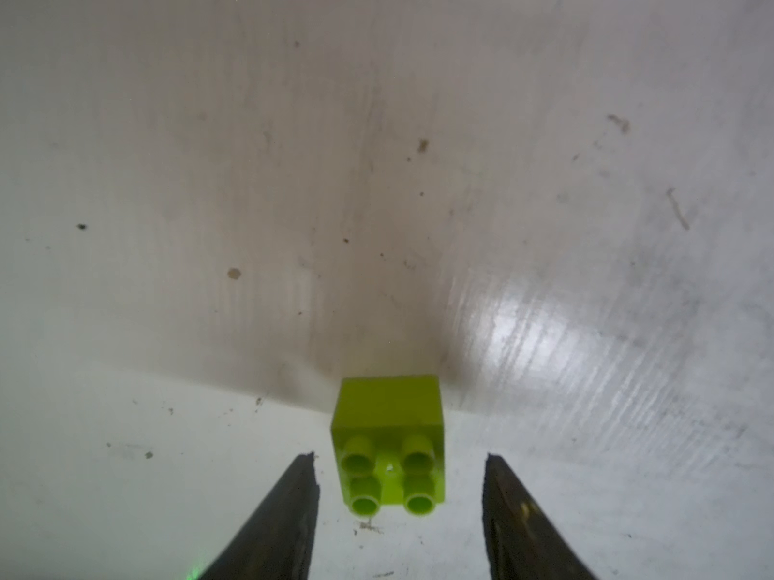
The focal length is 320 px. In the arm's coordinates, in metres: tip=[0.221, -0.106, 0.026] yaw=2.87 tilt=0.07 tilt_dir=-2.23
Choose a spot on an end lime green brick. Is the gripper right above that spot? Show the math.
End lime green brick: at (387, 427)
Spot straight below the gripper: (400, 472)
Offset right in the picture ~ -0.002 m
Offset up in the picture ~ 0.020 m
Picture right, in the arm's axes = (cos(yaw), sin(yaw)) = (cos(2.87), sin(2.87)) = (-0.963, 0.268)
Picture up, in the arm's axes = (-sin(yaw), cos(yaw)) = (-0.268, -0.963)
Move = offset right * picture right + offset up * picture up = -0.002 * (-0.963, 0.268) + 0.020 * (-0.268, -0.963) = (-0.003, -0.020) m
New position = tip + move = (0.221, -0.106) + (-0.003, -0.020) = (0.218, -0.126) m
Length of the move = sqrt((-0.003)**2 + (-0.020)**2) = 0.02022 m
Lined up (within 0.02 m)? 0.02022 >= 0.02, so no
